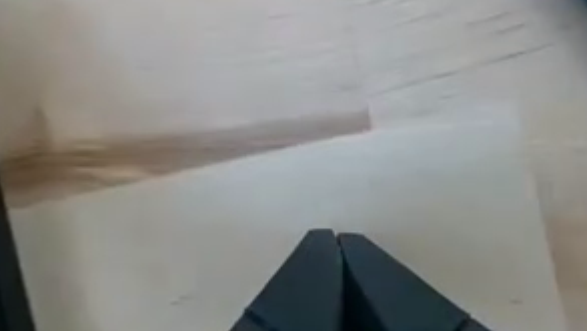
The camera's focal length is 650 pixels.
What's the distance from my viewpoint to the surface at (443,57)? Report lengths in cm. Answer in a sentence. Along the camera's viewing axis, the surface at (443,57) is 9.3 centimetres out.
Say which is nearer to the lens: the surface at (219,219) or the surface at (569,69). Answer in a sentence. In the comparison between the surface at (219,219) and the surface at (569,69), the closer to the camera is the surface at (569,69).
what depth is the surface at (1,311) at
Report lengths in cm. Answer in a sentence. The surface at (1,311) has a depth from the camera of 11.4 centimetres.
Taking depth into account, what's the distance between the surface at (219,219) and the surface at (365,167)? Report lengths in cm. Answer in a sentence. A string stretched from the surface at (219,219) to the surface at (365,167) would measure 2.7 centimetres.
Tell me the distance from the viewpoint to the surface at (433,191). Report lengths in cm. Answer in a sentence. Along the camera's viewing axis, the surface at (433,191) is 9.6 centimetres out.
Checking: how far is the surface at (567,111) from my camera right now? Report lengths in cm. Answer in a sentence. The z-distance from the camera to the surface at (567,111) is 8.9 centimetres.
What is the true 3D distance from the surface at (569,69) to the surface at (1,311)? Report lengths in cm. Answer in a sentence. As the crow flies, the surface at (569,69) to the surface at (1,311) is 10.1 centimetres.
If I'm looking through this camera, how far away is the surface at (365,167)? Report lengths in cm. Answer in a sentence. In camera coordinates, the surface at (365,167) has a depth of 10.0 centimetres.
